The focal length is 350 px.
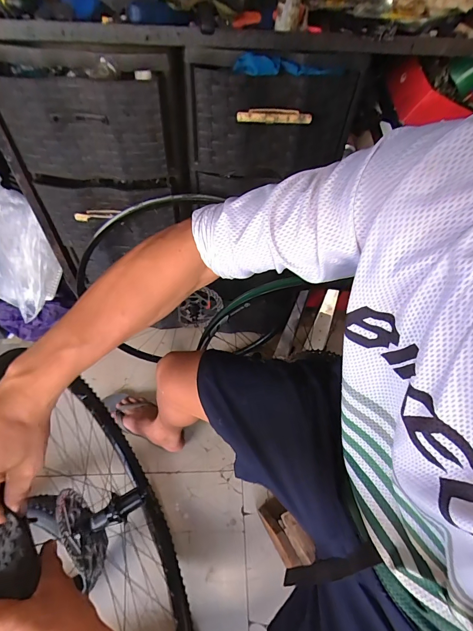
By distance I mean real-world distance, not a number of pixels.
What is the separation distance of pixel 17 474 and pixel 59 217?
63.8cm

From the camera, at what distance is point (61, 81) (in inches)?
23.49

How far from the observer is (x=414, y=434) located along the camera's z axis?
0.282 meters

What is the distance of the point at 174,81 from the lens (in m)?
0.654

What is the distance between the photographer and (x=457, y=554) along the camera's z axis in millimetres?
266

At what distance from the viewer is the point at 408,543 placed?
1.201 ft

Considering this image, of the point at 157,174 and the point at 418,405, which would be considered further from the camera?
the point at 157,174

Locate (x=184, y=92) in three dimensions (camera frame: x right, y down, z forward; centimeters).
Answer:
(-10.2, -44.2, 69.2)

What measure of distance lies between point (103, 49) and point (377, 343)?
0.632 meters

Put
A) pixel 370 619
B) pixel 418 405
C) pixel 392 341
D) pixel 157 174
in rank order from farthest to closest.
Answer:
pixel 157 174 → pixel 370 619 → pixel 392 341 → pixel 418 405

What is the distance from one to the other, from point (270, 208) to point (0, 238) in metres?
0.916

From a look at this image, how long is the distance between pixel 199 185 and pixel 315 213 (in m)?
0.555

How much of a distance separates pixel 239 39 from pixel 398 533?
2.343 ft

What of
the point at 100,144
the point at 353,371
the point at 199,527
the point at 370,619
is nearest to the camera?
the point at 353,371

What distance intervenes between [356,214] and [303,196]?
53mm

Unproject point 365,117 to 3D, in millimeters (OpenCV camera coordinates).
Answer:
(314, -481, 849)

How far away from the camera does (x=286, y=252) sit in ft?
1.049

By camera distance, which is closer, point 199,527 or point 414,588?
point 414,588

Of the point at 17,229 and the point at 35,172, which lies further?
the point at 17,229

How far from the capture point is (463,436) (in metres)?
0.246

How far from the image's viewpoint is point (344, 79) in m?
0.643

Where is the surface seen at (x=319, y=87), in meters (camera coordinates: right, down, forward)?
(0.151, -0.415, 0.637)

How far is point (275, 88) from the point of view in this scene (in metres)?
0.630
